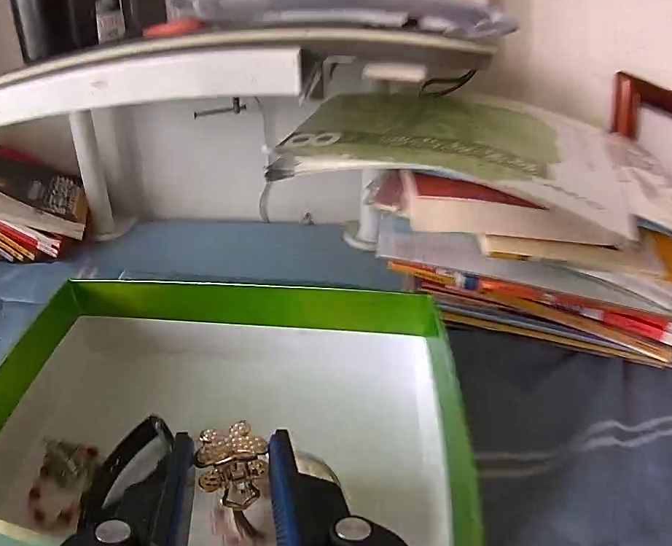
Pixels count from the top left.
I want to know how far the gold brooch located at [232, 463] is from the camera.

about 11.5 cm

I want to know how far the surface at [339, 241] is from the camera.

about 54.1 cm

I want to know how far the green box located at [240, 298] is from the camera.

about 30.8 cm

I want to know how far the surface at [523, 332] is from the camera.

about 36.5 cm

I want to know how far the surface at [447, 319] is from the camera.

about 37.2 cm

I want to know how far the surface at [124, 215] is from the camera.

about 58.2 cm

